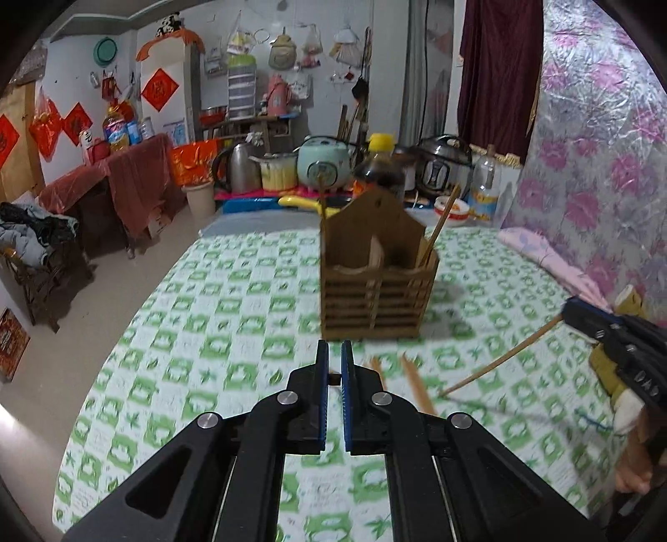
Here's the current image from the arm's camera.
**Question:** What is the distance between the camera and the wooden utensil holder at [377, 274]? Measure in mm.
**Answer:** The wooden utensil holder at [377, 274] has a depth from the camera of 299 mm.

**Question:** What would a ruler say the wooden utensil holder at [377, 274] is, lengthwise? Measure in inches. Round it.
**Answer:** The estimate for the length of the wooden utensil holder at [377, 274] is 8 in.

